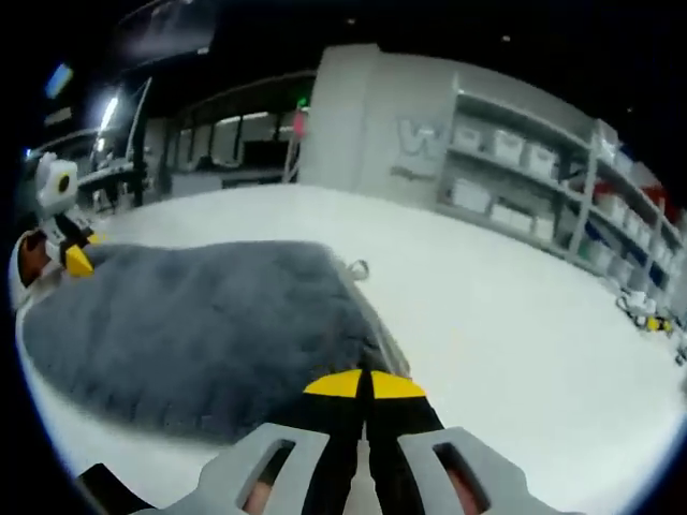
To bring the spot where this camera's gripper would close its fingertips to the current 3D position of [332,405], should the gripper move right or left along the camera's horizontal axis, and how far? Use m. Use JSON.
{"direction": "left", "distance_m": 0.021}

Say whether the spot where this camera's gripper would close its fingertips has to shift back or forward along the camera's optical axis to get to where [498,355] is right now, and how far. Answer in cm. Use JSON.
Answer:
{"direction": "forward", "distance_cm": 4.0}

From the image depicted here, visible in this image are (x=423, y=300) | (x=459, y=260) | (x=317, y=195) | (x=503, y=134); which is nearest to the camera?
(x=423, y=300)

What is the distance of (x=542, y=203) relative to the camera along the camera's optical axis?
1895 mm

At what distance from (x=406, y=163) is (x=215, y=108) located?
13.591 ft

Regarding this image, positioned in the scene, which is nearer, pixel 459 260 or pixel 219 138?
pixel 459 260

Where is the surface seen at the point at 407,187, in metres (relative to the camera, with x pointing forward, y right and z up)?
(2.432, 0.561, 0.900)

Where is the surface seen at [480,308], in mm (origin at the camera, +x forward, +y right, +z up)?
(242, 147, -50)

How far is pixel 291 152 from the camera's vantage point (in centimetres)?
236.2

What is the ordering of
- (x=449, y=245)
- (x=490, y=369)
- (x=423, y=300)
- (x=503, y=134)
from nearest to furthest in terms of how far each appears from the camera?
1. (x=490, y=369)
2. (x=423, y=300)
3. (x=449, y=245)
4. (x=503, y=134)

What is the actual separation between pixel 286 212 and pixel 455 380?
0.479m

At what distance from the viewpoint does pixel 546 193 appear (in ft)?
6.013

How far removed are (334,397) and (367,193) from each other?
268.4 cm

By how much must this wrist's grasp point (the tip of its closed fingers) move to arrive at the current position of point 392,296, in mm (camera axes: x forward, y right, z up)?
(110, 25, 24)

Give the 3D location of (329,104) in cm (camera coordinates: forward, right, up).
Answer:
(214.2, -33.2, 187.8)

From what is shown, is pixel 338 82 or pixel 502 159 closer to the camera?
pixel 502 159

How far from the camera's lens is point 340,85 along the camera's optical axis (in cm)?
201.9

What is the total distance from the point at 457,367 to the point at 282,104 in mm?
4075

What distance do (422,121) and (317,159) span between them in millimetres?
1287

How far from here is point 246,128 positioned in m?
3.207

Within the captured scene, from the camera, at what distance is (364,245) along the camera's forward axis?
14.81 inches

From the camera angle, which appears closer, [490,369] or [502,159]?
[490,369]

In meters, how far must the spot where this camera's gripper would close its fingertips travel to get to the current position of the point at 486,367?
0.102

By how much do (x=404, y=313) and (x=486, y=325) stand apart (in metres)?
0.095

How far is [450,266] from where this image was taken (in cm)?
35.5

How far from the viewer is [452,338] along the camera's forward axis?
0.186m

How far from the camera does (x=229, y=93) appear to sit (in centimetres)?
297.1
